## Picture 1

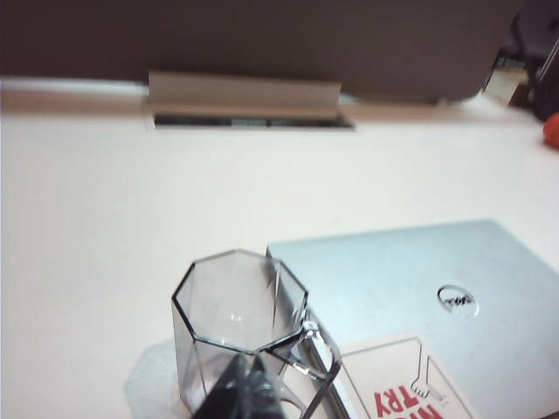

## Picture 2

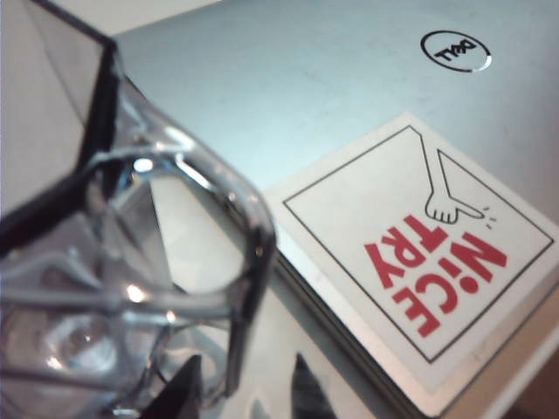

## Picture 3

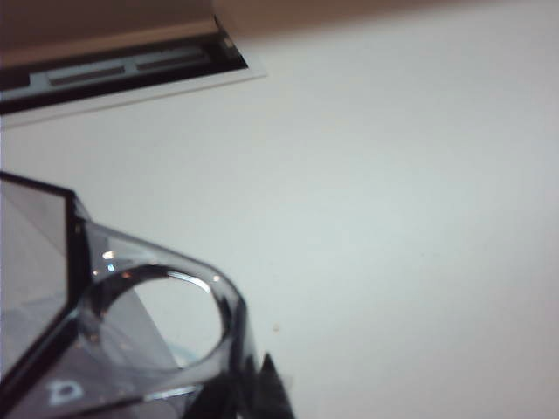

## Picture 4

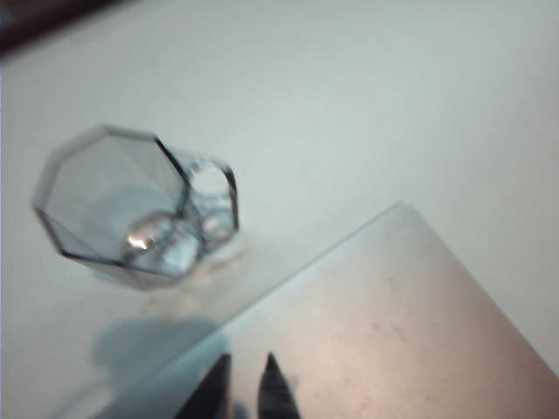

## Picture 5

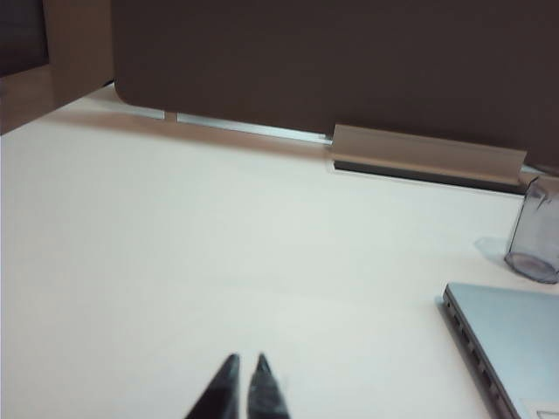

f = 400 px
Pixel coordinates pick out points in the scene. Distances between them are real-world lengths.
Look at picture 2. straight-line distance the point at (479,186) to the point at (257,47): 135 millimetres.
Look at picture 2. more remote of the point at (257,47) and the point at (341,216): The point at (257,47).
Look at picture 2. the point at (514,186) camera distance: 172 millimetres.
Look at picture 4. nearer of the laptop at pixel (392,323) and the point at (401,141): The laptop at pixel (392,323).
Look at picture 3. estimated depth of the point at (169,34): 370 millimetres.
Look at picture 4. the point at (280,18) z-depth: 387 millimetres.
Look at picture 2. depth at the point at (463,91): 209 millimetres.
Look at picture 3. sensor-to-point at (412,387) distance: 191 millimetres.
